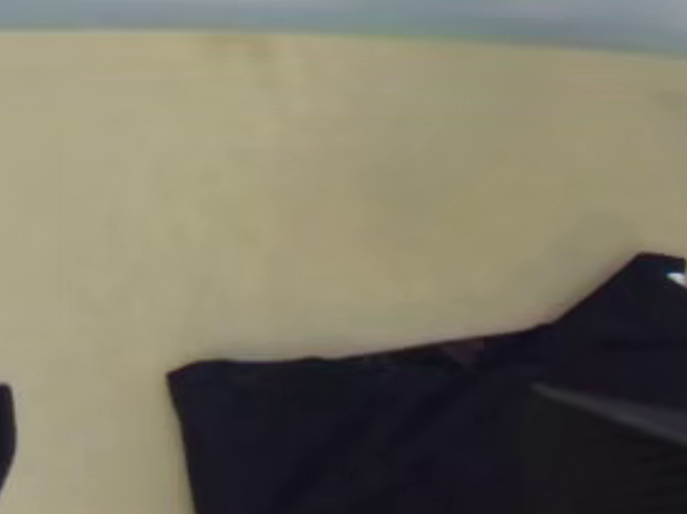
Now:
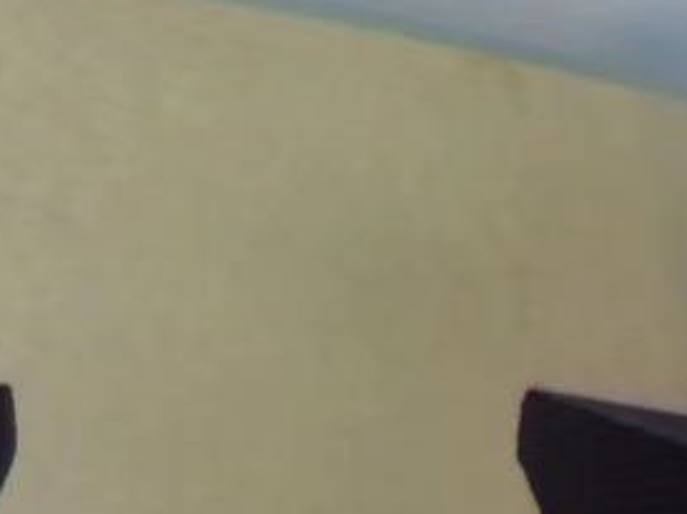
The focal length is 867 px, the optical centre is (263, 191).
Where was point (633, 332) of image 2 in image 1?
[417, 307]
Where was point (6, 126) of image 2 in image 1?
out of view
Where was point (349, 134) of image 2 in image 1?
[78, 146]
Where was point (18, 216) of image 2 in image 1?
out of view
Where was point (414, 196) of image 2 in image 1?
[152, 201]
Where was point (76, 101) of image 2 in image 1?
out of view
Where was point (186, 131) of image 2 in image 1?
out of view
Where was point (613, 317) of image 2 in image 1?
[391, 294]
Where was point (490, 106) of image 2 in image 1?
[236, 88]
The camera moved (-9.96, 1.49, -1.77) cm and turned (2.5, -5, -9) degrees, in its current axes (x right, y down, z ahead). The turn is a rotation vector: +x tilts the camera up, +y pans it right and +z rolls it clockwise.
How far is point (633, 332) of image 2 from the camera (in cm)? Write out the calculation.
In image 1: (417, 307)
Lens distortion: too large to triangulate
Estimated depth ≈ 44.6 cm
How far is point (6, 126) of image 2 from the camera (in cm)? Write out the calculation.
In image 1: out of view, so can't triangulate
Estimated depth ≈ 41.4 cm
